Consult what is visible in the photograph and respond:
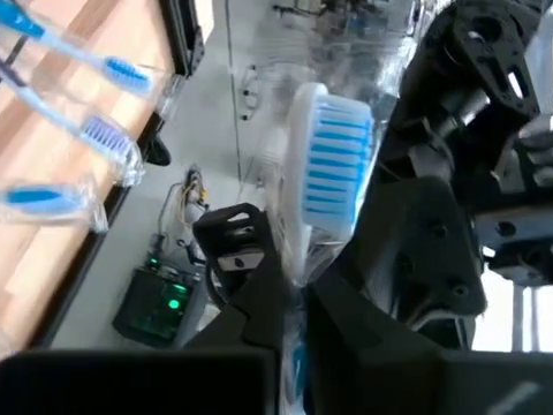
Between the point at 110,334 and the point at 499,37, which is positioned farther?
the point at 110,334

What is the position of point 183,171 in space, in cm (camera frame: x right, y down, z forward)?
(-79.7, -31.0, 315.4)

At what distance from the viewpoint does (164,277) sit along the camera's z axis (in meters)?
2.871

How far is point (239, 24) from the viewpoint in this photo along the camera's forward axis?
348.2 cm

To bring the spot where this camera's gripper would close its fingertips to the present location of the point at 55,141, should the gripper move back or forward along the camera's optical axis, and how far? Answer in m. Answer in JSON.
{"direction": "forward", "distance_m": 0.282}

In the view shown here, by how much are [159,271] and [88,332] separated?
71.0cm

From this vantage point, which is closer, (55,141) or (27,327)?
(55,141)

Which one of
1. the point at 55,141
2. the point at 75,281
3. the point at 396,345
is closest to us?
the point at 396,345

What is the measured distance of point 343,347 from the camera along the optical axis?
64 millimetres

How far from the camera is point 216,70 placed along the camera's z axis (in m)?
3.259

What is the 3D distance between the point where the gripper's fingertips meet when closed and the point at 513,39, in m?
0.189

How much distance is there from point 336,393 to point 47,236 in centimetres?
45.1

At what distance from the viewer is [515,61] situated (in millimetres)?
202

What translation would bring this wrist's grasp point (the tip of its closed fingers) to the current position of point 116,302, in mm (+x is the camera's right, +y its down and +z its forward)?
(-1164, 670, 2526)

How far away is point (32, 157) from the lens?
1.203 feet

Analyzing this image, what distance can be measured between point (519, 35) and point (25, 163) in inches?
16.39

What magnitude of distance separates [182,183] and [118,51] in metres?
2.806

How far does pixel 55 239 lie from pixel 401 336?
476 mm

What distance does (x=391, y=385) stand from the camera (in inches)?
1.87

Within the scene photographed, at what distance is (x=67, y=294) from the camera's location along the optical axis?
18.70 inches

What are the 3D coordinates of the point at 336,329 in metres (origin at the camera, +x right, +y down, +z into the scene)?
(0.011, 0.022, 0.067)

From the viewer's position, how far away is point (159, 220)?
2943mm

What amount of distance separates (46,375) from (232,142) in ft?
14.447

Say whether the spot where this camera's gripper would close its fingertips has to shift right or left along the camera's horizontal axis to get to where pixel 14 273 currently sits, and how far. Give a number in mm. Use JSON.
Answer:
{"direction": "left", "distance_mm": 289}

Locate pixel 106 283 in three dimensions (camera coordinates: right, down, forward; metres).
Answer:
(-1.124, 0.498, 2.395)

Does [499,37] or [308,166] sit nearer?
[308,166]

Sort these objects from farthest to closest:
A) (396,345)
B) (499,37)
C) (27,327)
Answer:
(27,327), (499,37), (396,345)
